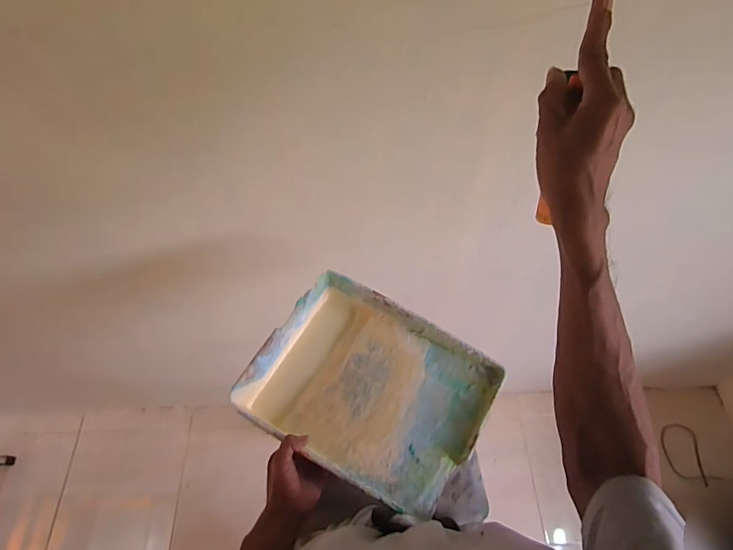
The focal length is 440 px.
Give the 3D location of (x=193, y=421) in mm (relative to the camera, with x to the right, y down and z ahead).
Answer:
(-819, 696, 2090)

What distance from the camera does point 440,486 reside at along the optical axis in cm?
62.8

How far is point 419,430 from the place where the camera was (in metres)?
0.679

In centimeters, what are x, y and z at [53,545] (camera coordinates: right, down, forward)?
(-140.7, 121.8, 198.0)

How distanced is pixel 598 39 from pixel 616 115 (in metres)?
0.063

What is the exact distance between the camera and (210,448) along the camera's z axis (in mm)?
2109

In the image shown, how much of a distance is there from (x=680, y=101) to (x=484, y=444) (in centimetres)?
159.4

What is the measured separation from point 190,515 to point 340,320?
1747 mm

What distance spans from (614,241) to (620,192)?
223mm

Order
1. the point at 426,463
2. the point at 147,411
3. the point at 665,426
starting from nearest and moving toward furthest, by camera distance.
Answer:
the point at 426,463
the point at 665,426
the point at 147,411

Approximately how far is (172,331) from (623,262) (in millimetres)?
2132

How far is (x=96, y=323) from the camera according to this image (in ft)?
6.652

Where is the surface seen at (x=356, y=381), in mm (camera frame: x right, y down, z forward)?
(-17, 179, 738)

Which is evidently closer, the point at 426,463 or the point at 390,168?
the point at 426,463

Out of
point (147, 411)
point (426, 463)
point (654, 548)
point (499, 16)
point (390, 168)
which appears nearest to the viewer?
point (654, 548)

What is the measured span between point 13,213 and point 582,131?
6.336 ft

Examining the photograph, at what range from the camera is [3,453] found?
2.016 metres

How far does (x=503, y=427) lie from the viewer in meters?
1.943

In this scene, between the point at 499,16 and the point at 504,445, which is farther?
the point at 504,445

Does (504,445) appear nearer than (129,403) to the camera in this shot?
Yes

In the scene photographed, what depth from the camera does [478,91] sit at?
2.160ft

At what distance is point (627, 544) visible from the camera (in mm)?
309

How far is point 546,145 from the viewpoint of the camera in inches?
14.42
